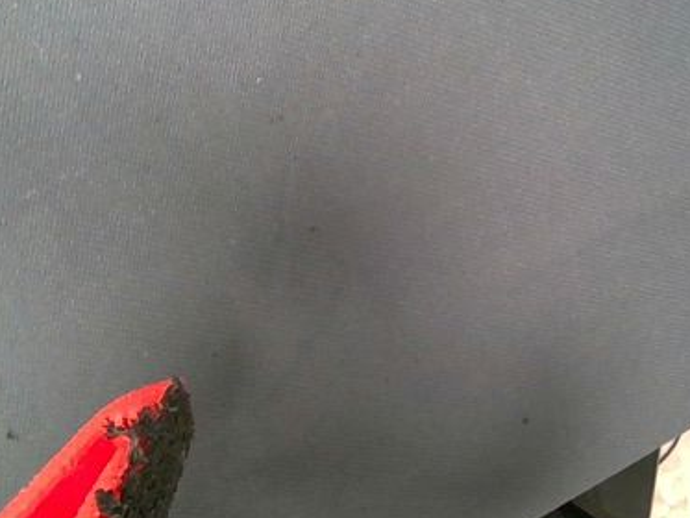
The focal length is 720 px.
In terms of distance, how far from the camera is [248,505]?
159 millimetres

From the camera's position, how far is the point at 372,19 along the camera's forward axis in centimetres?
14.4

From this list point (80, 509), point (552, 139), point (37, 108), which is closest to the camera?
point (80, 509)

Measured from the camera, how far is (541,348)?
0.552ft

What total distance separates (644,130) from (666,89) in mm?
11

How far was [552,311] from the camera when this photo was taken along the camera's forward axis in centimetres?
16.7

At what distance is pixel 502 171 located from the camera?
0.515 feet

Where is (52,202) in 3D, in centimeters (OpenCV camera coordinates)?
(-5.4, -1.0, 13.8)

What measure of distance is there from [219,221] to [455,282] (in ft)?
0.174

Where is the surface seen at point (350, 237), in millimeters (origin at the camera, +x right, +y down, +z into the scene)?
(2, -5, 153)

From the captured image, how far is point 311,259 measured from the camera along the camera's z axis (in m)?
0.152

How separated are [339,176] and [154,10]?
4.7 cm

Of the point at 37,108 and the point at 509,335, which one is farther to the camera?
the point at 509,335

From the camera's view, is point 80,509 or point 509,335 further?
point 509,335

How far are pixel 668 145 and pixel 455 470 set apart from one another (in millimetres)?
93

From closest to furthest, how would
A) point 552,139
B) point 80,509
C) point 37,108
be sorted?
point 80,509 < point 37,108 < point 552,139

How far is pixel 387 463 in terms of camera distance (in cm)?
16.5

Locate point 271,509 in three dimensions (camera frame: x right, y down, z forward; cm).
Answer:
(-1.6, 5.5, 16.1)

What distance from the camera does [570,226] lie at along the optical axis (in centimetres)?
16.4

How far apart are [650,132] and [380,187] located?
0.221ft

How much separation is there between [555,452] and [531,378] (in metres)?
0.022

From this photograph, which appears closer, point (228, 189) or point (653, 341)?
point (228, 189)

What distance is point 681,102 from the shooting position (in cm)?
16.4
